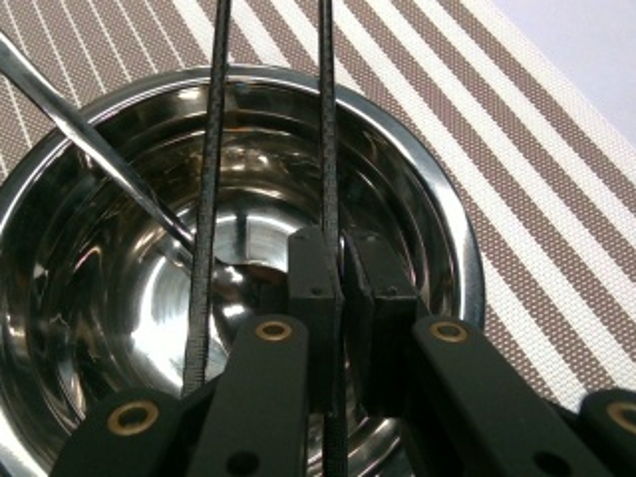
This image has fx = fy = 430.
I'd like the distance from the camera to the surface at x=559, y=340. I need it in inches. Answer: 6.5
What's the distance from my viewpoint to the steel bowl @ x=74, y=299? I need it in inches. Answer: 5.2
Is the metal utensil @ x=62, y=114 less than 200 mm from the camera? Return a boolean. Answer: true
